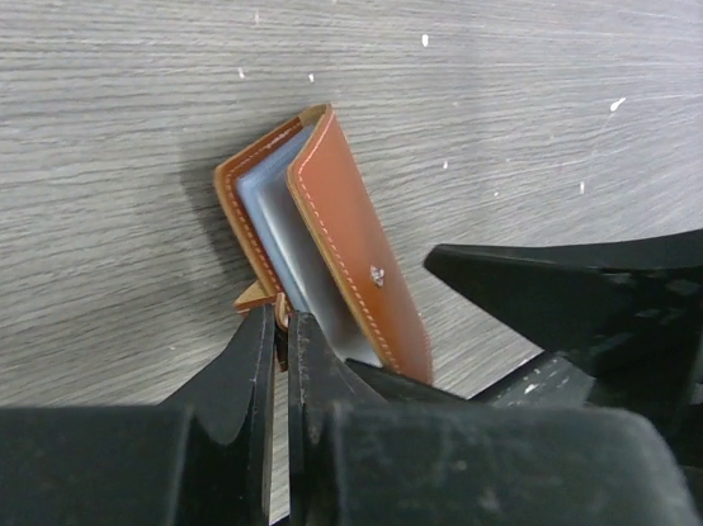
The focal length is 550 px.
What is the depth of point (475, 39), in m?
0.295
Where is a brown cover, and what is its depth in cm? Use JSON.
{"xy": [326, 186], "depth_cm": 18.7}
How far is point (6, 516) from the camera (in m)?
0.030
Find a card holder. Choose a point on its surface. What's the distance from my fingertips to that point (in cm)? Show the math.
Where the fingertips would meet: pixel (276, 325), depth: about 14.9 cm
Card holder: pixel (357, 297), depth: about 18.0 cm
Ahead = object depth - fingertip depth = 18.0 - 14.9 = 3.1 cm
Right of the fingertips: about 2.6 cm
Down from the fingertips: about -0.5 cm
Total distance = sqrt(ahead^2 + right^2 + down^2) = sqrt(3.1^2 + 2.6^2 + (-0.5)^2) = 4.1 cm
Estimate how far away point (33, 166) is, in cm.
15.8
